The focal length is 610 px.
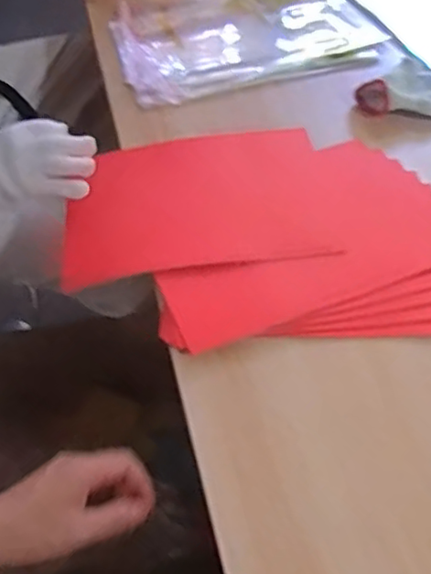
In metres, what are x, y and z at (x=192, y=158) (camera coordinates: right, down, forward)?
(-0.026, -0.146, 0.703)

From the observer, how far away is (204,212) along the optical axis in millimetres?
653

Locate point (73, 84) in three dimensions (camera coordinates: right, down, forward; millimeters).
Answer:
(-252, -359, 1100)

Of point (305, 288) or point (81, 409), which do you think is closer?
point (305, 288)

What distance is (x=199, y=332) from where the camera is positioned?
57.4 cm

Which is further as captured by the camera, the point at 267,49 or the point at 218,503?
the point at 267,49

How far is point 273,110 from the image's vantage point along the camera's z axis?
2.554 feet

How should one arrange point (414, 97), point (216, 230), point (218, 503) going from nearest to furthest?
point (218, 503) → point (216, 230) → point (414, 97)

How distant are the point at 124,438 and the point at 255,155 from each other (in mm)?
713

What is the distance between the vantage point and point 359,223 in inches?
25.57

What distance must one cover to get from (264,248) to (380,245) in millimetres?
118

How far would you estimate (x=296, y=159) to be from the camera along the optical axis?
2.336 ft

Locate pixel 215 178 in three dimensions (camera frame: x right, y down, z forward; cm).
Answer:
(0.0, -11.9, 68.2)

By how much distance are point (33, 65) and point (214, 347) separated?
72.8cm

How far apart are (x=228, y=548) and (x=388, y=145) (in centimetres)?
50.4

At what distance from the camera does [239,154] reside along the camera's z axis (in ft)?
2.324

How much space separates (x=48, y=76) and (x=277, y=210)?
0.615 m

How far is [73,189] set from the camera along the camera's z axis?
2.247 feet

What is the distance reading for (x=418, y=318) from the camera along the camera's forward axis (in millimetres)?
580

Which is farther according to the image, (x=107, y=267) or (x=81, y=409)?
(x=81, y=409)

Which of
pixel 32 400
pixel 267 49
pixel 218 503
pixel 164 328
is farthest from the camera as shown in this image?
pixel 32 400

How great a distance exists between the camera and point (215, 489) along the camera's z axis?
1.598 ft

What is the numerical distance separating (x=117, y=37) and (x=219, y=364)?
1.877ft
